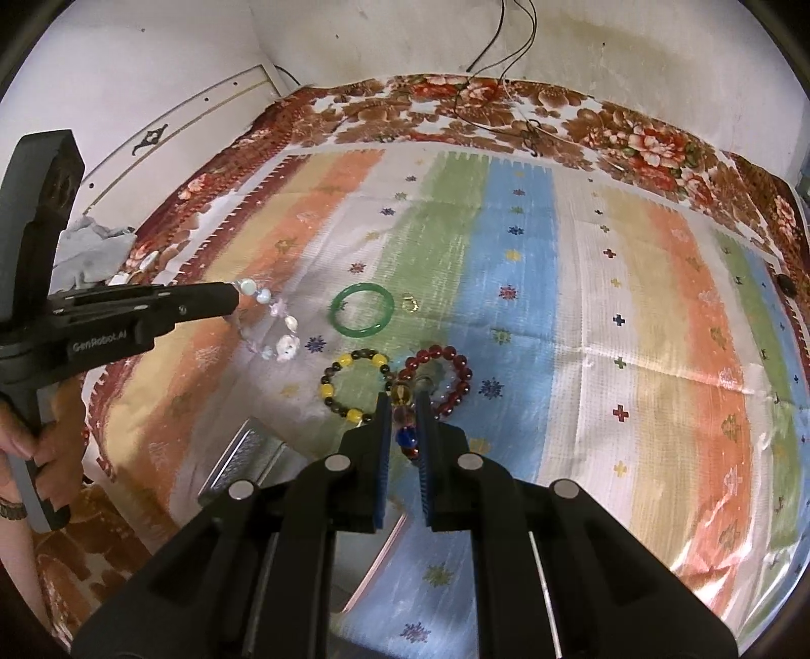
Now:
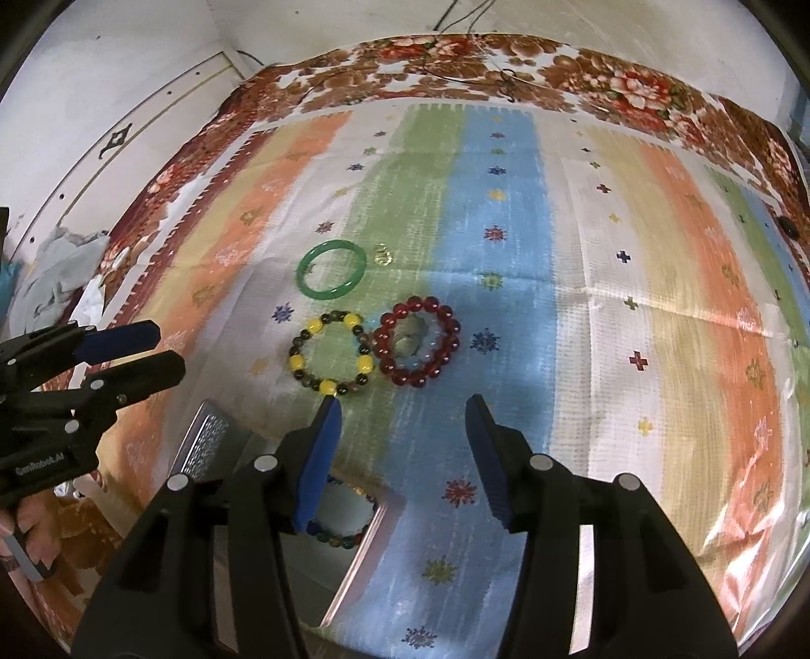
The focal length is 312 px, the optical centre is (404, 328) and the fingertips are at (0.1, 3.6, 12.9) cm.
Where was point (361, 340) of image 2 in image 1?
[387, 378]
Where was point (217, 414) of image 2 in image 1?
[258, 429]
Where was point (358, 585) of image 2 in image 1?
[369, 586]
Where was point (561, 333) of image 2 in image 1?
[555, 387]
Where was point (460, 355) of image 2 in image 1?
[470, 398]
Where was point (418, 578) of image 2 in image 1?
[420, 580]
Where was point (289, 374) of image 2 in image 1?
[320, 400]
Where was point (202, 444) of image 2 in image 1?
[240, 454]
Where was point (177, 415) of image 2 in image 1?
[207, 424]
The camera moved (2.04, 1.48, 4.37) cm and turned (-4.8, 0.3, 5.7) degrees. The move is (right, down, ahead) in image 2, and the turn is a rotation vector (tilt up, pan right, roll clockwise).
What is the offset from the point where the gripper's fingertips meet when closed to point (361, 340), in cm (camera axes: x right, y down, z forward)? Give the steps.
Same point in image 1: (387, 378)
Lens distortion: small
Corrected for the turn = (387, 378) rotated by (4.8, -0.3, -5.7) degrees = (389, 353)
Disparity in x = 389 − 361 = 28 px
Pixels from centre = 389 − 404 = -15 px
Depth = (focal length × move right − pixels from centre × move ahead) / disparity = (312 × 2.04 − (-15) × 4.37) / 28 = (636.48 − (-65.55)) / 28 = 702.03 / 28 = 25.1 cm
Right of the camera = (x − centre x) × depth / focal length = (361 − 404) × 25.1 / 312 = -3.5 cm
Down from the camera = (y − centre y) × depth / focal length = (340 − 328) × 25.1 / 312 = 1.0 cm
Offset = (right, down, depth) − fingertips = (-3.5, 1.0, 25.1) − (0.1, 3.6, 12.9) = (-3.6, -2.6, 12.2) cm
Between the fingers? no
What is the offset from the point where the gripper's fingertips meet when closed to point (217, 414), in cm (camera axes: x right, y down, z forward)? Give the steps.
Same point in image 1: (258, 429)
Lens distortion: too large to triangulate
Depth by eye ≈ 18.5 cm
Right of the camera ≈ -13.2 cm
Down from the camera ≈ 6.1 cm
Offset = (right, down, depth) − fingertips = (-13.2, 6.1, 18.5) − (0.1, 3.6, 12.9) = (-13.3, 2.5, 5.6) cm
Between the fingers? no
